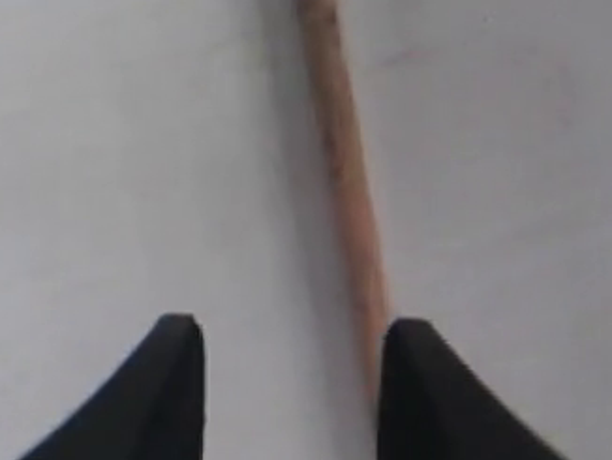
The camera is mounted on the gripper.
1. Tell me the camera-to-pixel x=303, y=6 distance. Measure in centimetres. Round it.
15 cm
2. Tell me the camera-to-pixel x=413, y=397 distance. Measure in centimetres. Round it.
10 cm
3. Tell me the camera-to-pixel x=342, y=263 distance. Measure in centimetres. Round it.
16 cm
